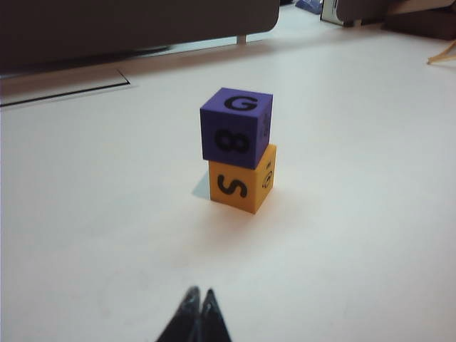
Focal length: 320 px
In this image, how far are the gripper's fingertips from the purple block near <235, 127>? In cm, please. Leave out the unit.
=> 19.1
fingertips to the yellow block near <243, 179> under 9 centimeters?
=> No
